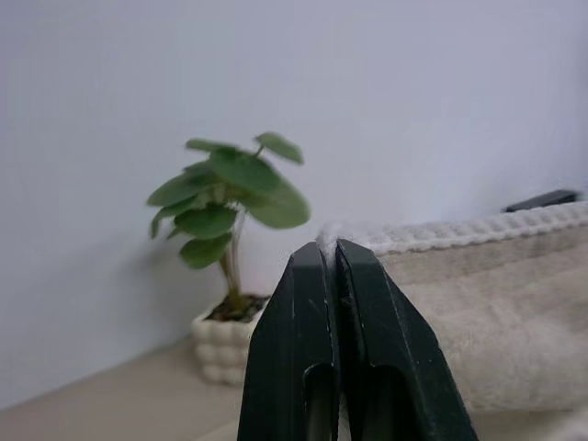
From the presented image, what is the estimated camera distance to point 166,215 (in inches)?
14.05

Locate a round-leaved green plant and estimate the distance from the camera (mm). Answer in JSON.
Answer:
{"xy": [231, 197], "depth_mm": 359}

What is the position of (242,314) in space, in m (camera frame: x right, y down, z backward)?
(-0.059, 0.108, -0.423)

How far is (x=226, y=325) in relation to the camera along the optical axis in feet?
1.332

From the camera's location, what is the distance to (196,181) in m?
0.368

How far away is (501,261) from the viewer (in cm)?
12.1

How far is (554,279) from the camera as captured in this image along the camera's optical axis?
12.1 centimetres

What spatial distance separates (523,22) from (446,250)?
937 mm

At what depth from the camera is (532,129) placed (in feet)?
2.746

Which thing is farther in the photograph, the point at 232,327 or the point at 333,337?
the point at 232,327

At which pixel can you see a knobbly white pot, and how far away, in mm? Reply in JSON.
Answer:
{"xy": [220, 344], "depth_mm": 413}

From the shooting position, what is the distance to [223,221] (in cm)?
36.1

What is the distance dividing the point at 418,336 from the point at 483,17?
91.1cm

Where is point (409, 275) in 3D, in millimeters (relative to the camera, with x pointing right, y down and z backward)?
(36, 16, -111)

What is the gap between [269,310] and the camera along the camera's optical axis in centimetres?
7.1

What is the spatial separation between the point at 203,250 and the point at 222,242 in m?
0.021

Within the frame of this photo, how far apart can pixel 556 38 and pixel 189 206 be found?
3.119 ft

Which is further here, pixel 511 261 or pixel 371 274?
pixel 511 261

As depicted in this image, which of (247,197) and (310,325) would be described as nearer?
(310,325)
